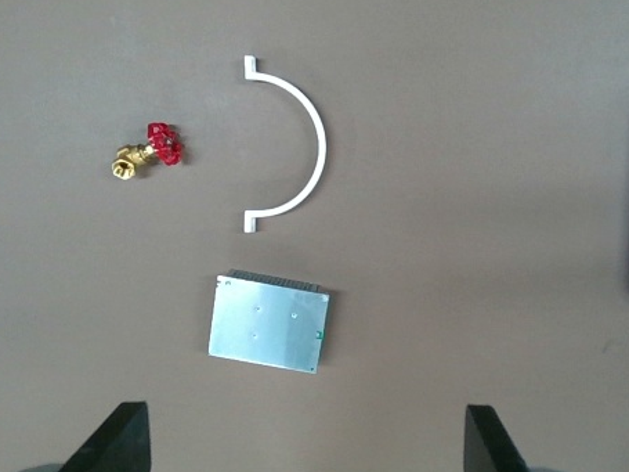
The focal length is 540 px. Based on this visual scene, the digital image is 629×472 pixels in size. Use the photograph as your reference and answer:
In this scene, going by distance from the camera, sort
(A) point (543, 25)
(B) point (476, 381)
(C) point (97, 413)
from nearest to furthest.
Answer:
(A) point (543, 25)
(B) point (476, 381)
(C) point (97, 413)

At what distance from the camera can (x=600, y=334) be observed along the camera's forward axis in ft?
2.08

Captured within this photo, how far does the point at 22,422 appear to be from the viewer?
28.12 inches

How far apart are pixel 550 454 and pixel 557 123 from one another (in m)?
0.41

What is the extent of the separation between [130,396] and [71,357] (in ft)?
0.29

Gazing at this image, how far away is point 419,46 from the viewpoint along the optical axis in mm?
593

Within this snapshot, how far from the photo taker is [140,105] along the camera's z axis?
24.83 inches

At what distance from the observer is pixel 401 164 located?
61.8 cm

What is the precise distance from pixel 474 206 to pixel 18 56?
0.56 metres

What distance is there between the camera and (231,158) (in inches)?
24.92

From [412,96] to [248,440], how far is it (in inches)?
18.66

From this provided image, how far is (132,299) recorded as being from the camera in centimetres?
67.3

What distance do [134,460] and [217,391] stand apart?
0.56 m

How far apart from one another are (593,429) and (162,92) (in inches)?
26.29

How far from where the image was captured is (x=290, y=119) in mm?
620

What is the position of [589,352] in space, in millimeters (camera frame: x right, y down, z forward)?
(337, 142, 638)

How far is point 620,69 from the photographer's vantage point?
579 millimetres

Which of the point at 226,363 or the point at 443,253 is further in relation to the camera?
the point at 226,363

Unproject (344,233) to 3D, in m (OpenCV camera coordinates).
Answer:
(0.037, -0.003, 0.637)

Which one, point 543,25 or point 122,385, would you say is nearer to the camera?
point 543,25

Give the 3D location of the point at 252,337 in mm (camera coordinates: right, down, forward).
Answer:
(-72, 117, 629)

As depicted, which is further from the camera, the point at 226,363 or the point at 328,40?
the point at 226,363

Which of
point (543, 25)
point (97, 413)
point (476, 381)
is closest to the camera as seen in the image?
point (543, 25)
